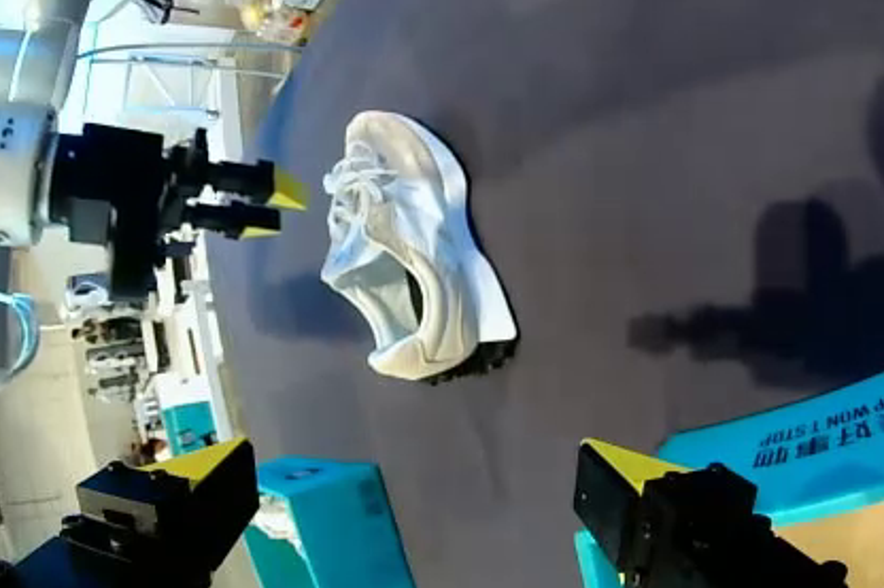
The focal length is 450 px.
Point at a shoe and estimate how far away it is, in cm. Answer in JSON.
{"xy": [409, 255], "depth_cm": 35.6}
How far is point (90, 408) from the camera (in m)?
5.409
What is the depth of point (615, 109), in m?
0.296
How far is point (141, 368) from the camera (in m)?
5.373
